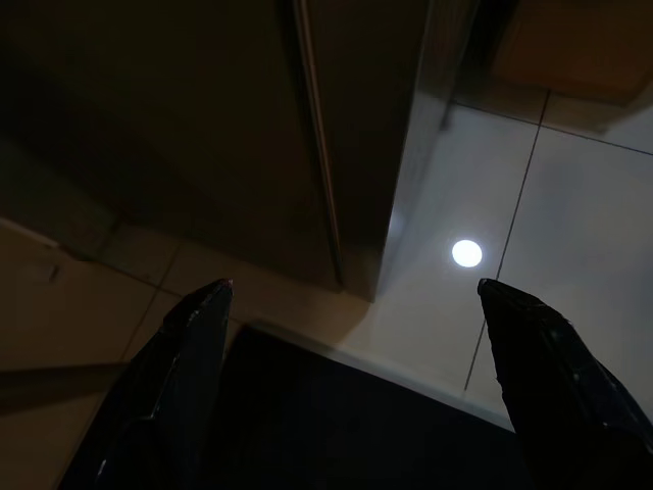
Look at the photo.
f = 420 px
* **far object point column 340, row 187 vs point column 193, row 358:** point column 340, row 187
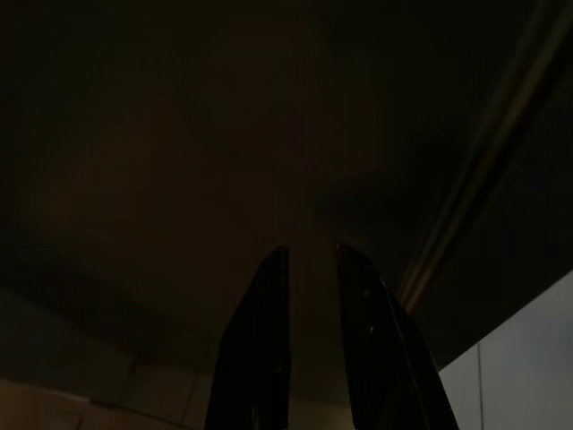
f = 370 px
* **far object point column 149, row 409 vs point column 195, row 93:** point column 149, row 409
